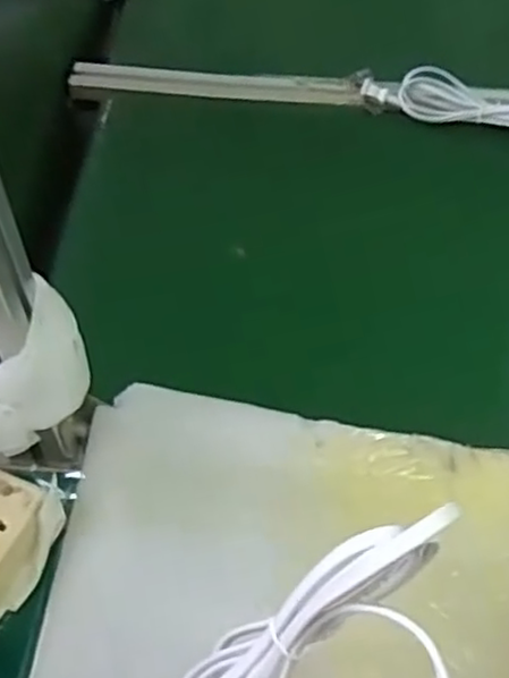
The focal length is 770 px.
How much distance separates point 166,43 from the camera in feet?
3.957

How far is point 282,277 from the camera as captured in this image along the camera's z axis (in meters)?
0.860

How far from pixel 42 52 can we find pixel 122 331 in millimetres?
333

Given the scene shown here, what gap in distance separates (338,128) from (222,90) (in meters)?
0.130

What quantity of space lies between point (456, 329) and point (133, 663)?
1.732 feet

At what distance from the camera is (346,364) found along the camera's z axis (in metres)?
0.863

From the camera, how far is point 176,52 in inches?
47.89

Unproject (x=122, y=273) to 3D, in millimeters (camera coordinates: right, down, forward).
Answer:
(-138, -68, 815)

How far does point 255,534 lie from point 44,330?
0.641ft

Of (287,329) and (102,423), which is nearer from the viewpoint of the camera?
(102,423)

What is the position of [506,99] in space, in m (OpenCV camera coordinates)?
(0.258, -0.245, 0.781)

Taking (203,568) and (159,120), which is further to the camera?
(159,120)

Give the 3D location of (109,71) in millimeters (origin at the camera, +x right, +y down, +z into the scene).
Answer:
(-152, -280, 823)

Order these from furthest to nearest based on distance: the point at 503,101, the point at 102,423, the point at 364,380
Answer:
1. the point at 364,380
2. the point at 503,101
3. the point at 102,423

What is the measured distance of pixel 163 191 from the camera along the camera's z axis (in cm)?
82.8

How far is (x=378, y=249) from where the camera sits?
0.853 meters

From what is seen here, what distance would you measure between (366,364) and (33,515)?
1.526 ft

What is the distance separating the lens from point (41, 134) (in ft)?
2.581

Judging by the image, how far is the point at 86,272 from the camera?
796 millimetres

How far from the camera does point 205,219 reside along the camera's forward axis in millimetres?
842

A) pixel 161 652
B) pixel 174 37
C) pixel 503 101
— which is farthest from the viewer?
pixel 174 37

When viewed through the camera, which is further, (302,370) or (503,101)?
(302,370)

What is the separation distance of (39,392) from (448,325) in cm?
52.8
